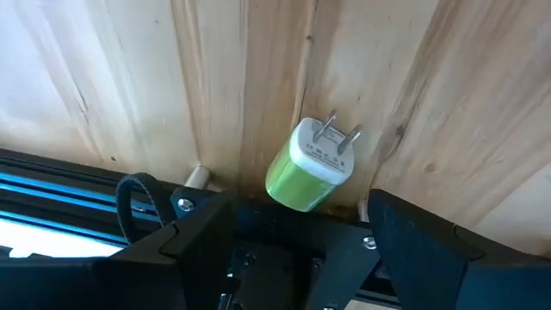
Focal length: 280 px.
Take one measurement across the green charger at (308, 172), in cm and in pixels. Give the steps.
Actual size ≈ 4.5 cm
Edge pixels: (286, 206), (337, 129)
Size in the image = √((337 - 286)² + (206 - 129)²) = 92 px
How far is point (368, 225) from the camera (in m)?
0.150
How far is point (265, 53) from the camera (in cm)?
11.8
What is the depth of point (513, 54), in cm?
10.0
